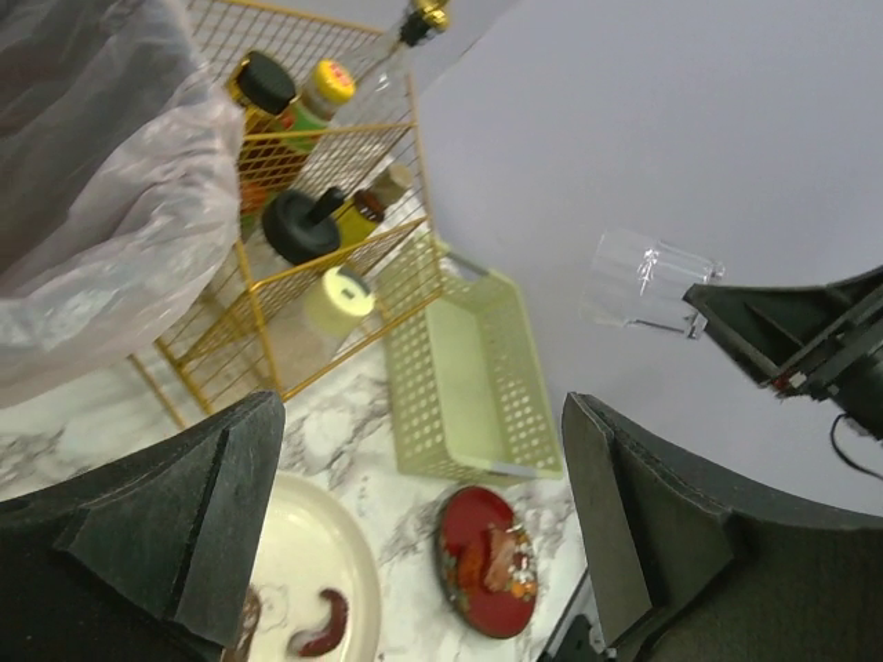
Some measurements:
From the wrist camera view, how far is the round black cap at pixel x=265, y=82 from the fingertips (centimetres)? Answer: 31.0
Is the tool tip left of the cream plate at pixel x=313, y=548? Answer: No
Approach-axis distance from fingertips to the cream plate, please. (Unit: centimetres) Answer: 7.6
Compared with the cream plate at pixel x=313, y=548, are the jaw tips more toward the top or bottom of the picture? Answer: Top
